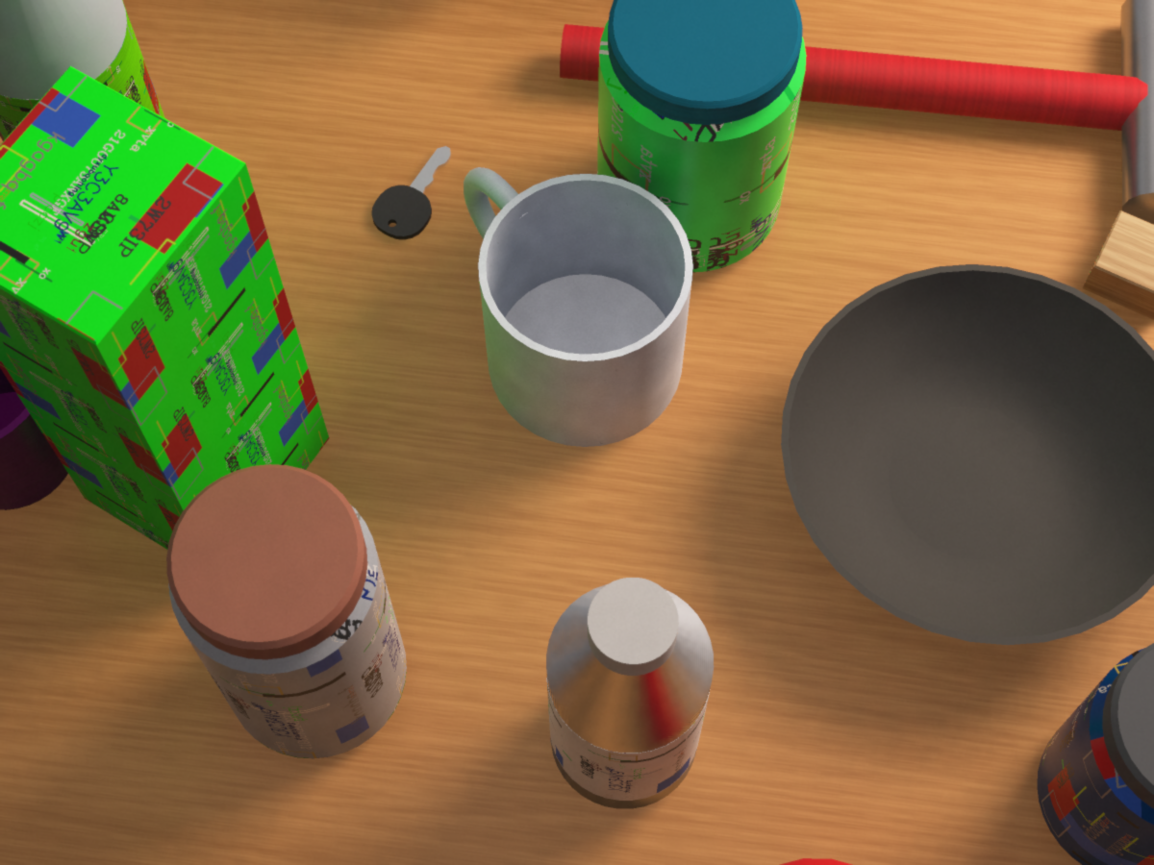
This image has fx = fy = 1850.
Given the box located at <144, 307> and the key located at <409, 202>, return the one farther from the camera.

the key

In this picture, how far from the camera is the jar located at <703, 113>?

71.5 cm

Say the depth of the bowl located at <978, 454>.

78.8 cm

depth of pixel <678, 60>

71.9 cm

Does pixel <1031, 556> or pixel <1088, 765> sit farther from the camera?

pixel <1031, 556>

